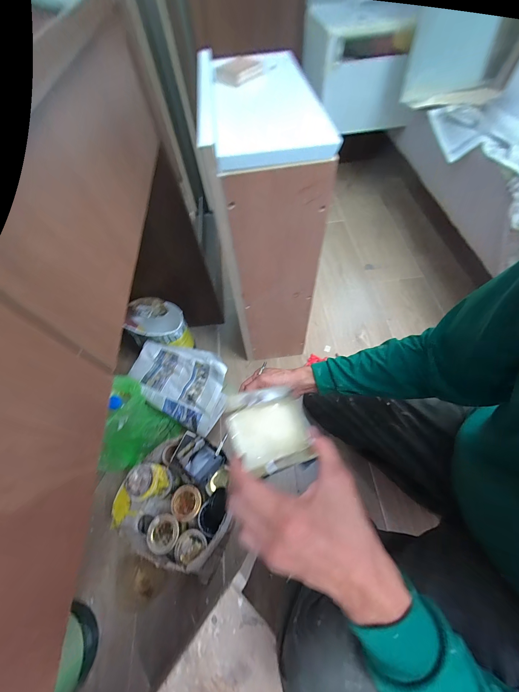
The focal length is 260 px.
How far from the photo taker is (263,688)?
0.994 ft

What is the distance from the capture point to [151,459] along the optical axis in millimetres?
624

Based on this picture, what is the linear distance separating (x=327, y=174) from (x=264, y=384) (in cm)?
34.0

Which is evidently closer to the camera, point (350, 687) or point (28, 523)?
point (28, 523)

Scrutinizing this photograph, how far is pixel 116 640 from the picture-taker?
534 mm

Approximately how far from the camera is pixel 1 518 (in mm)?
126

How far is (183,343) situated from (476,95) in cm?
98.2

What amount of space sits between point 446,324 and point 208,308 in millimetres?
700

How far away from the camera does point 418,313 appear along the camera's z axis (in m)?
0.90

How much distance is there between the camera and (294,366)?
2.820 feet

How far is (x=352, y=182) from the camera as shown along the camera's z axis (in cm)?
115.1

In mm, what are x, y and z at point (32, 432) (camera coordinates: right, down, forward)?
(-130, 50, 148)

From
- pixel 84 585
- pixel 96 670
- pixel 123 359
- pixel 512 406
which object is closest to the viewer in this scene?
pixel 512 406

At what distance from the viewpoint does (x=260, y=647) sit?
12.62 inches

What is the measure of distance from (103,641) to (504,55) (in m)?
1.65

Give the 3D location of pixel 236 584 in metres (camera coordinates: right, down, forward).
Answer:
(-0.032, 0.330, 0.359)

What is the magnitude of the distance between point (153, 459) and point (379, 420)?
20.67 inches

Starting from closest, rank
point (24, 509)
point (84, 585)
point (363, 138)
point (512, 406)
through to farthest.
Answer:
point (24, 509) < point (512, 406) < point (84, 585) < point (363, 138)

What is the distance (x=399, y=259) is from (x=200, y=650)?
1.18 metres

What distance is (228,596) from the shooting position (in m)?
0.35

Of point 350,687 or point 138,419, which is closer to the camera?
point 350,687

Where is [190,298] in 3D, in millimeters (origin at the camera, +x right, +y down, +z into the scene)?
(-230, -158, 866)
